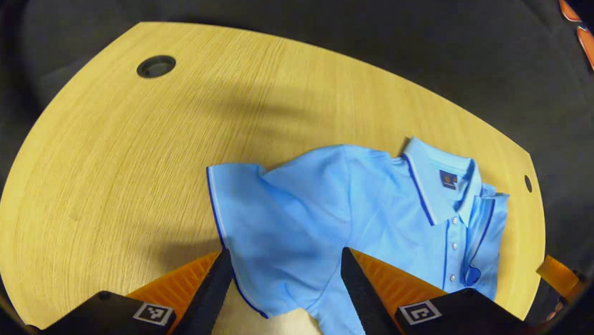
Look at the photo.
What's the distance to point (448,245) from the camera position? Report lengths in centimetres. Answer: 20.3 cm.
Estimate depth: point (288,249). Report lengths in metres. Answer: 0.173 m.
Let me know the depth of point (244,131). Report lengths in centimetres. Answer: 21.6 cm.
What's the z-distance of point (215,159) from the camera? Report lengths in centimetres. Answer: 19.4 cm.
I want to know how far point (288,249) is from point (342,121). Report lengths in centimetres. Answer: 16.9 cm.
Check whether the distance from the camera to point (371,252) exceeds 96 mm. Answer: Yes.
